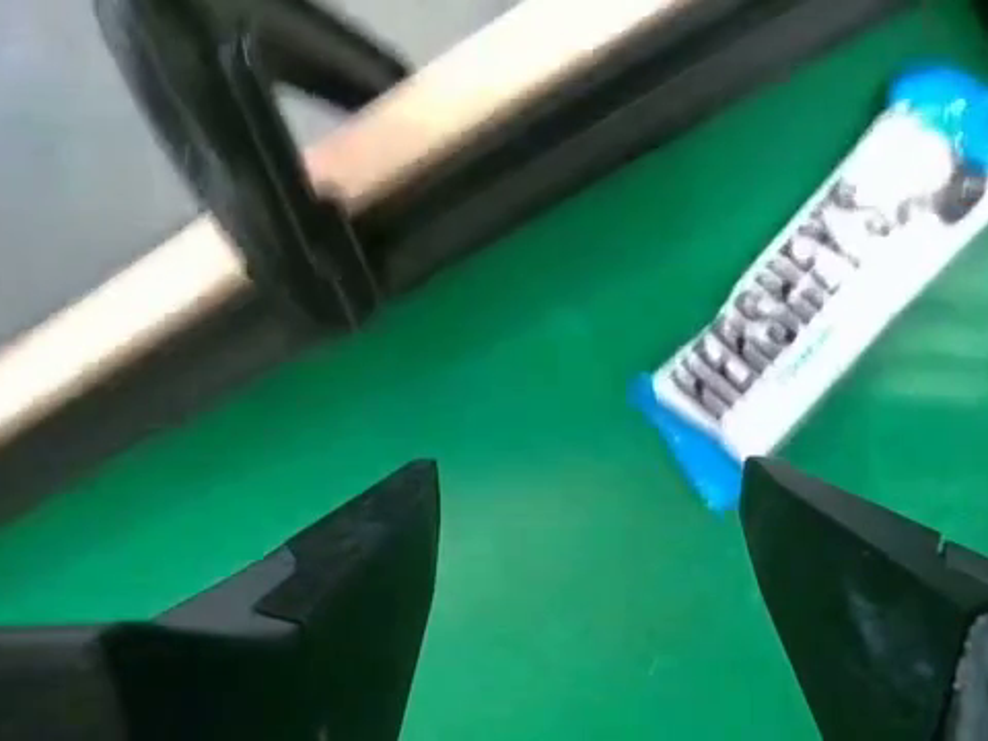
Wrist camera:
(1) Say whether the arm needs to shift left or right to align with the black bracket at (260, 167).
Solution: Left.
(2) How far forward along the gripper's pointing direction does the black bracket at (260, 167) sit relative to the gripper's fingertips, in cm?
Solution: 4.7cm.
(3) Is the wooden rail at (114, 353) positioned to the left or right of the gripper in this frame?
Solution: Left.
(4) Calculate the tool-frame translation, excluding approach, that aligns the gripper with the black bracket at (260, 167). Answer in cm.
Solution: Left: 6.8cm / up: 4.7cm.
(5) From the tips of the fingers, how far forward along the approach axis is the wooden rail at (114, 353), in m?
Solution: 0.076m.
